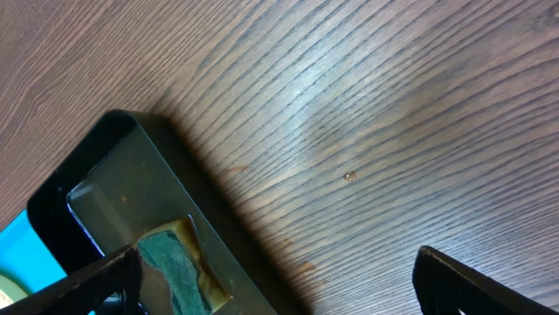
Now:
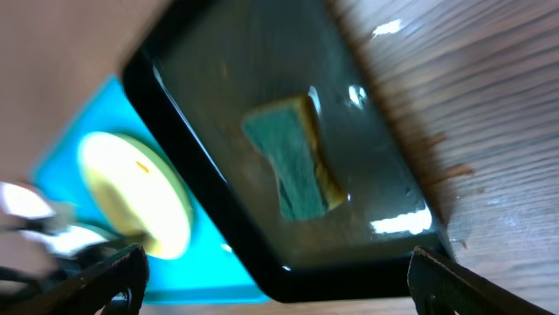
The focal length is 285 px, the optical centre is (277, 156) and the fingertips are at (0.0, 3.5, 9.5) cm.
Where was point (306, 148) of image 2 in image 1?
[187, 261]
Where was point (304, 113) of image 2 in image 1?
[183, 232]
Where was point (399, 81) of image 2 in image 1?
[249, 204]
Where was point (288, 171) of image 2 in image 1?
[174, 282]
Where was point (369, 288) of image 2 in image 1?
out of view
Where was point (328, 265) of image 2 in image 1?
out of view
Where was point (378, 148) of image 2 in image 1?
[245, 254]
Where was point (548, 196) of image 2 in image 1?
[365, 281]
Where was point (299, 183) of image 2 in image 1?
[184, 291]
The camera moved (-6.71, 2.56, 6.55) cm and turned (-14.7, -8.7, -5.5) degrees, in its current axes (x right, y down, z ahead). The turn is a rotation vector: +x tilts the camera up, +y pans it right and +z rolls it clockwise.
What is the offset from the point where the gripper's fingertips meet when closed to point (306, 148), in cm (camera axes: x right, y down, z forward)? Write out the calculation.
In image 1: (187, 261)
Lens distortion: small
With the camera's turn undone = (187, 261) rotated by (14.7, 8.7, 5.5) degrees = (231, 175)
Disparity in x = 231 - 306 = -75 px
Pixels from centre = 231 - 277 = -46 px
Depth = (focal length * move right - pixels from centre * move ahead) / disparity = (285 * (-6.71) - (-46) * 6.55) / (-75) = (-1912.35 - (-301.3)) / (-75) = -1611.05 / (-75) = 21.5 cm
Right of the camera = (x - centre x) * depth / focal length = (306 - 277) * 21.5 / 285 = 2.2 cm
Down from the camera = (y - centre y) * depth / focal length = (148 - 156) * 21.5 / 285 = -0.6 cm
Offset = (right, down, depth) - fingertips = (2.2, -0.6, 21.5) - (0.0, 3.5, 9.5) = (2.2, -4.1, 12.0) cm
Between the fingers? no
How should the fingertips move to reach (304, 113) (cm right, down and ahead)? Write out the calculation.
In image 1: (183, 232)
Lens distortion: small
With the camera's turn undone = (183, 232) rotated by (14.7, 8.7, 5.5) degrees = (228, 149)
Disparity in x = 228 - 304 = -76 px
Pixels from centre = 228 - 277 = -49 px
Depth = (focal length * move right - pixels from centre * move ahead) / disparity = (285 * (-6.71) - (-49) * 6.55) / (-76) = (-1912.35 - (-320.95)) / (-76) = -1591.4 / (-76) = 20.9 cm
Right of the camera = (x - centre x) * depth / focal length = (304 - 277) * 20.9 / 285 = 2.0 cm
Down from the camera = (y - centre y) * depth / focal length = (113 - 156) * 20.9 / 285 = -3.2 cm
Offset = (right, down, depth) - fingertips = (2.0, -3.2, 20.9) - (0.0, 3.5, 9.5) = (2.0, -6.7, 11.4) cm
Between the fingers? no
